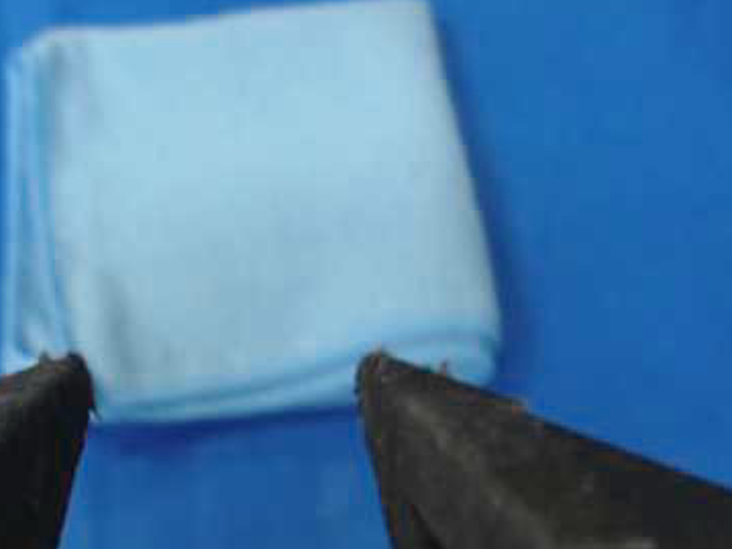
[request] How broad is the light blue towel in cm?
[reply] 14.9 cm
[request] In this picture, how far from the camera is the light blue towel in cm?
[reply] 41.4 cm
